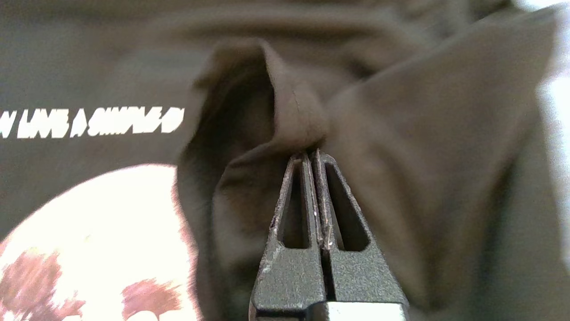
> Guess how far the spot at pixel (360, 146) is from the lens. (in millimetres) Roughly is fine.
Approximately 127mm.
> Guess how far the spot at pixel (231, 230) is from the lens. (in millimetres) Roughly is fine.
Approximately 110mm.
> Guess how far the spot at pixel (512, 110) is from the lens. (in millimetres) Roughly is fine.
Approximately 115mm.
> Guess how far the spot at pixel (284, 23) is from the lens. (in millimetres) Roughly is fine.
Approximately 142mm.
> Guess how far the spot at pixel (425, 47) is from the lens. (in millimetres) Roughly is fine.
Approximately 132mm.
